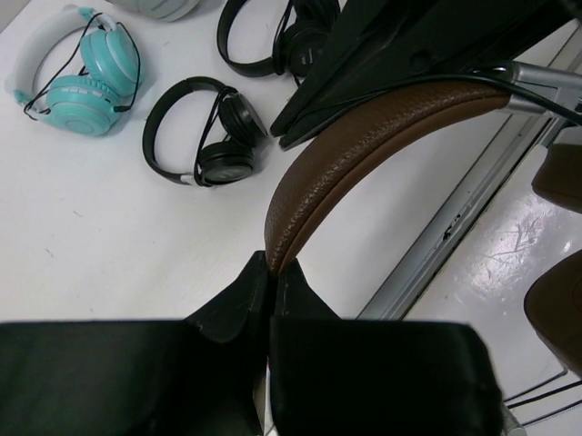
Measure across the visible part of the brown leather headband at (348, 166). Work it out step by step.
Actual span ≈ 8.2 cm
Edges: (265, 228), (463, 82)
Span in the image = √((463 - 265)² + (228 - 82)²) = 246 px
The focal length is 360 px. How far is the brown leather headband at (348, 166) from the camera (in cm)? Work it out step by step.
Distance = focal length × actual span / span in the image = 360 × 8.2 / 246 = 12.0 cm
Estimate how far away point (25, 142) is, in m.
0.519
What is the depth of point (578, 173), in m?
0.153
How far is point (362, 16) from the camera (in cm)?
13.5
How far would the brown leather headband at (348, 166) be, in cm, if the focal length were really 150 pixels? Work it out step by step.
Distance = focal length × actual span / span in the image = 150 × 8.2 / 246 = 5.0 cm
